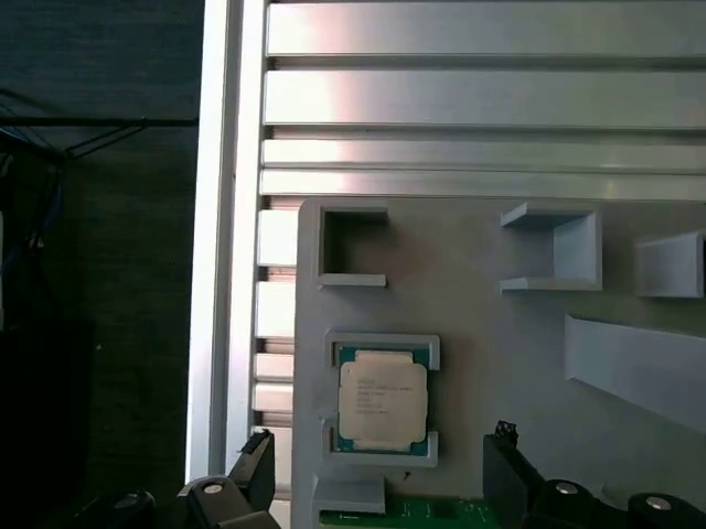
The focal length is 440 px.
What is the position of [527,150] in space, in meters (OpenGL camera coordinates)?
(0.096, 0.065, -0.237)

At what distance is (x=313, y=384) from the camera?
0.760ft

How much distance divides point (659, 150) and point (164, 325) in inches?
43.05

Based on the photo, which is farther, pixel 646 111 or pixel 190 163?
pixel 190 163

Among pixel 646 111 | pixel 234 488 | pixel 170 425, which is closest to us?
pixel 234 488

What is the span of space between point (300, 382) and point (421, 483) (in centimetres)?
8.2

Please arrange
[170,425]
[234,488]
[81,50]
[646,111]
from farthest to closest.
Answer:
1. [81,50]
2. [170,425]
3. [646,111]
4. [234,488]

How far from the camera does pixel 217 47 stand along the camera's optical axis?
248 mm

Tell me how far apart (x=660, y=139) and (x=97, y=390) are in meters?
1.25

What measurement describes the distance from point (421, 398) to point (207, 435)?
121 mm

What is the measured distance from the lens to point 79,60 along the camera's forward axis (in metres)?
1.16

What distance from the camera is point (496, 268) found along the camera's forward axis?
228mm

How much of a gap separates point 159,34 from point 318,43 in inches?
44.58

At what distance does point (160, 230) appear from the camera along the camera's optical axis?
111.4 cm

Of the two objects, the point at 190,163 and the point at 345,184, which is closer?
the point at 345,184

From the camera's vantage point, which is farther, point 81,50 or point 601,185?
point 81,50

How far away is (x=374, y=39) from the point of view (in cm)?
24.3

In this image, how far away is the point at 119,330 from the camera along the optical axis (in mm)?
1109

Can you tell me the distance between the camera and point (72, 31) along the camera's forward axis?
1.17 metres

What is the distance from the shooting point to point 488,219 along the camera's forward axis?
0.23 meters

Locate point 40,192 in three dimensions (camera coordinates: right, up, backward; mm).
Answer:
(-764, 192, -1060)

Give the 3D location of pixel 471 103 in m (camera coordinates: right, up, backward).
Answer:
(0.066, 0.092, -0.238)

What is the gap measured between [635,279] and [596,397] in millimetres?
64
